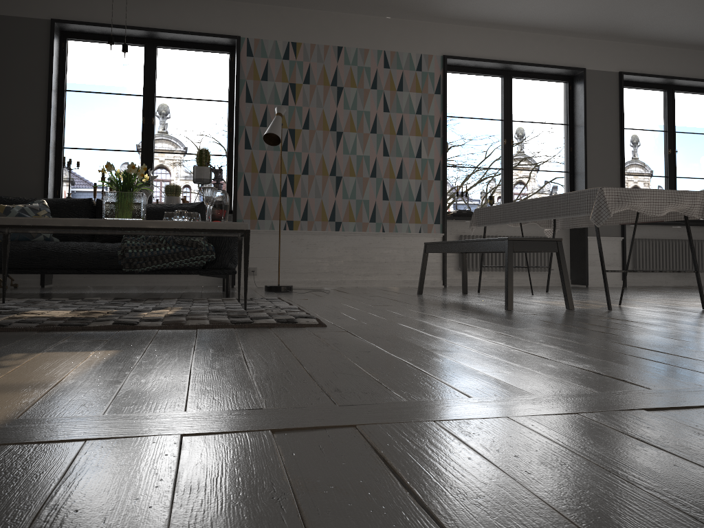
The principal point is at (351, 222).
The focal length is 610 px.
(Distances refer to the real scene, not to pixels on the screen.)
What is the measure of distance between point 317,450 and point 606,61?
296 inches

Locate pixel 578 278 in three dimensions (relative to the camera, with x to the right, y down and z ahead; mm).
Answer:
(2721, 668, 7305)

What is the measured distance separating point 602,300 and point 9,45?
5.87m

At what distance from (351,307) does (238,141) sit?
120 inches

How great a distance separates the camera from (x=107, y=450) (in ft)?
3.23

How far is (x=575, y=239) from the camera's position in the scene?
7391mm

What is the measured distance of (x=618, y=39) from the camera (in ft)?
24.3

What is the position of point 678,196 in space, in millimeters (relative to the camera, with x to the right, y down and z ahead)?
(2144, -167, 3988)

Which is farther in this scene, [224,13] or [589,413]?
[224,13]

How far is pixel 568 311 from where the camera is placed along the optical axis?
3.73 m

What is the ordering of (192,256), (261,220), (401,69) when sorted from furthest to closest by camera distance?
(401,69) → (261,220) → (192,256)

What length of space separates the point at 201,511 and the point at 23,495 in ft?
0.82

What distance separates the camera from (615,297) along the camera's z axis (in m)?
5.22

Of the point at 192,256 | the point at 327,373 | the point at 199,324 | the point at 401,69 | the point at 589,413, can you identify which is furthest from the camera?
the point at 401,69

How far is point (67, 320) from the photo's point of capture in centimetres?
276

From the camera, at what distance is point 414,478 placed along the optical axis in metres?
0.88

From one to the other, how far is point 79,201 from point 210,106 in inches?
1306

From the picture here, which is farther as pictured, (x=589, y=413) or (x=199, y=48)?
(x=199, y=48)

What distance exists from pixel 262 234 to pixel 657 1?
4.75 meters

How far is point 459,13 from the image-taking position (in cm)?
666

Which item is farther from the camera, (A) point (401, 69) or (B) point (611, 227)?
(B) point (611, 227)

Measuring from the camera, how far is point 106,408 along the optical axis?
1.26 metres

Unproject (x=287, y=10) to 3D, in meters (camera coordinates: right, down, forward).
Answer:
(-0.70, -2.28, 6.54)
